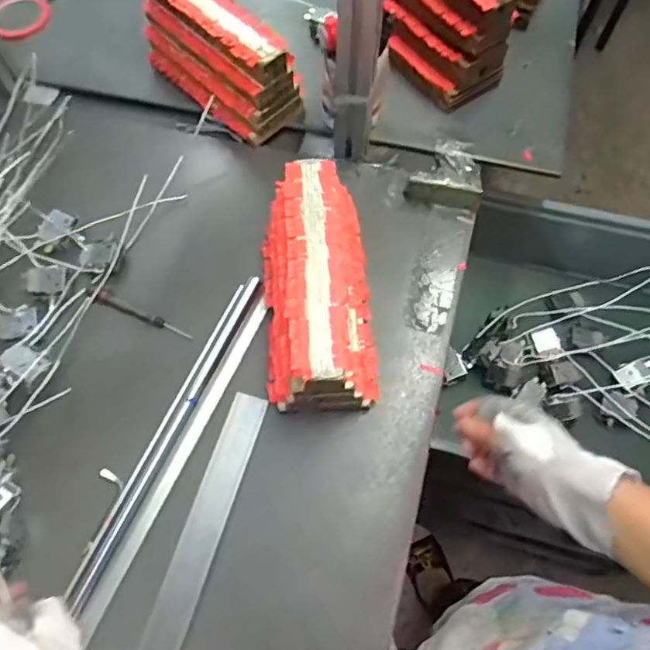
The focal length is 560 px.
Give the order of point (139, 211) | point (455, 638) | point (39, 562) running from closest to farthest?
point (455, 638) → point (39, 562) → point (139, 211)

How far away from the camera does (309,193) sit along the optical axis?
577mm

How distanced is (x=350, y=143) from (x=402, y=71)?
6.23 inches

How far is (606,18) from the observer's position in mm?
1719

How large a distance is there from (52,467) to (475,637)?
1.464ft

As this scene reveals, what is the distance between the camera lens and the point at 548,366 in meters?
0.848

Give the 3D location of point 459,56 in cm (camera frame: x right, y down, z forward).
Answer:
(16.6, -33.5, 71.3)

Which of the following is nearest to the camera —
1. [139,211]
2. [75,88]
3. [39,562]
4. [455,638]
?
[455,638]

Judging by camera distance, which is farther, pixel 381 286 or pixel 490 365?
pixel 490 365

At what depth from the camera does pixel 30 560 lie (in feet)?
1.789

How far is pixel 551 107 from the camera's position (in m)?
0.795

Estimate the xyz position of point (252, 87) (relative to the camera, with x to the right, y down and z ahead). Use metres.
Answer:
(-0.091, -0.293, 0.686)

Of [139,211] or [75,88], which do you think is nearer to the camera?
[139,211]

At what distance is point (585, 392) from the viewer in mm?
829

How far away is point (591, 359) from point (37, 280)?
2.529ft

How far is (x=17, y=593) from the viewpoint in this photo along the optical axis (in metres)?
0.434

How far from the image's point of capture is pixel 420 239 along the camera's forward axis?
69.0 centimetres

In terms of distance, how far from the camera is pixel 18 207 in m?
0.672

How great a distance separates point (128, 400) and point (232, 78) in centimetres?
41.8

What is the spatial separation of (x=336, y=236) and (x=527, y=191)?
0.403 m

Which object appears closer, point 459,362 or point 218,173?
point 218,173

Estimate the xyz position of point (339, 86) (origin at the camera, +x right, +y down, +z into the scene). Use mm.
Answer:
(15, -273, 642)

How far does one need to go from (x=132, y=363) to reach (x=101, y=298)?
0.090 meters
